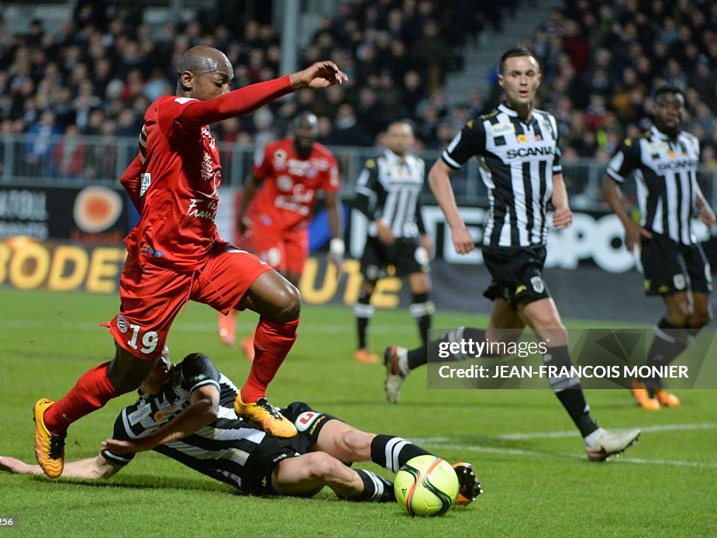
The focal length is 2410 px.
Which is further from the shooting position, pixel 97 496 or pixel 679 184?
pixel 679 184

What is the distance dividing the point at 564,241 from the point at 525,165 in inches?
789

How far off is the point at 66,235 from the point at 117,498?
30248 millimetres

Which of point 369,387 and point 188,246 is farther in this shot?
point 369,387

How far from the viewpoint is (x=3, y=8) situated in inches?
2236

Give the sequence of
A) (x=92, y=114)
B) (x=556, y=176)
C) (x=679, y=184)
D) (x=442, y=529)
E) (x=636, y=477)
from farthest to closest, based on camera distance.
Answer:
(x=92, y=114), (x=679, y=184), (x=556, y=176), (x=636, y=477), (x=442, y=529)

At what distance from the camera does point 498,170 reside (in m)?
15.5

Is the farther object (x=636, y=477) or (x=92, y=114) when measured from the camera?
(x=92, y=114)

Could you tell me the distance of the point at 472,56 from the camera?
4942 centimetres

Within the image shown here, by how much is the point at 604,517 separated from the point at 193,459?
1982 mm

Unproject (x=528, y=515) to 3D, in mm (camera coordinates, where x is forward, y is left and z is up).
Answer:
(10956, -773, -1124)

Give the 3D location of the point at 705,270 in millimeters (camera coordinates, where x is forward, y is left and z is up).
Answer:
(19479, -2810, -16)

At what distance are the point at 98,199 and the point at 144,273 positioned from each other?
29378 mm

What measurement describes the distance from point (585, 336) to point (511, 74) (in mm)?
11857

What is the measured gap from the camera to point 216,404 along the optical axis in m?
11.0

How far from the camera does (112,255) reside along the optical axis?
38.7 metres

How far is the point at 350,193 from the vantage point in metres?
38.4

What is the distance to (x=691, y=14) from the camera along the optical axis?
41.1 meters

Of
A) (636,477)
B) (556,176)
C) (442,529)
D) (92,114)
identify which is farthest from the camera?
(92,114)

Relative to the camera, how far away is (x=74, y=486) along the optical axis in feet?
38.3

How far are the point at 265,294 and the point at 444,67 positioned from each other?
35746 mm

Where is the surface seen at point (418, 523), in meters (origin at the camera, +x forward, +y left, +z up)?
(10.33, -0.26, -1.09)

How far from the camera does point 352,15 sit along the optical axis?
48.0 metres
